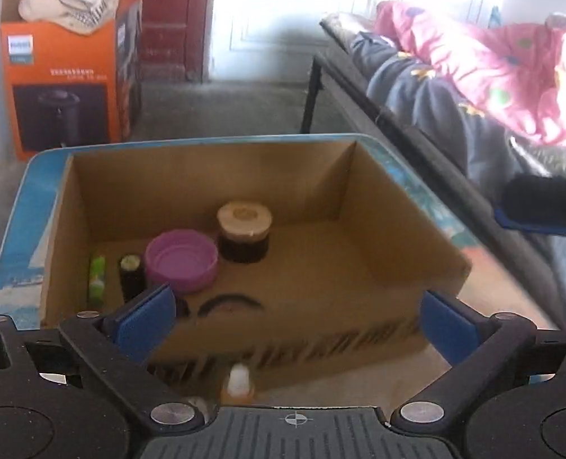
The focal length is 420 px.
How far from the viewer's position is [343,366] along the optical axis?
0.33 meters

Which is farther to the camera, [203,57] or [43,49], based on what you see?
[203,57]

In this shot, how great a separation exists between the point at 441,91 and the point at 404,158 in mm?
182

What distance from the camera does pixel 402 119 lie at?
81.1cm

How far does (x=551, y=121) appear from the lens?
0.67m

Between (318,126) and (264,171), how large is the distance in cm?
137.5

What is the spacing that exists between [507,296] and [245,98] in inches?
67.29

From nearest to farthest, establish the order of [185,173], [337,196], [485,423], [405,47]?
[485,423] → [185,173] → [337,196] → [405,47]

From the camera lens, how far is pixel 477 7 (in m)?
1.97

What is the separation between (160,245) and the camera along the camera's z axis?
15.92 inches

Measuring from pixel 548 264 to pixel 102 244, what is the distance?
0.53 metres

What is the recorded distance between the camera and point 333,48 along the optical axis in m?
1.27

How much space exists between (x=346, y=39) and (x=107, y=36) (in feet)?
2.32

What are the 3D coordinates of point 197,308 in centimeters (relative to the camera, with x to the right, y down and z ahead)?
(-7.7, 7.1, 37.1)

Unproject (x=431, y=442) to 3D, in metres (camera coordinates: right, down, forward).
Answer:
(0.022, 0.033, 0.056)

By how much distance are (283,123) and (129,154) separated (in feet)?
4.74

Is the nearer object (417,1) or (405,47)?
(405,47)

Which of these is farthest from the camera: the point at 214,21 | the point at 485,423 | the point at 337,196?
the point at 214,21

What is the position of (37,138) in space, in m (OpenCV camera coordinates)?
(-0.850, -0.296, 1.259)

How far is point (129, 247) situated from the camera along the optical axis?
0.42 meters

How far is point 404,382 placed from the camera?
33.5 cm

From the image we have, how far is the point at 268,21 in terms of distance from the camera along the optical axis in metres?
1.88

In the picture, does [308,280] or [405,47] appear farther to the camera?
[405,47]
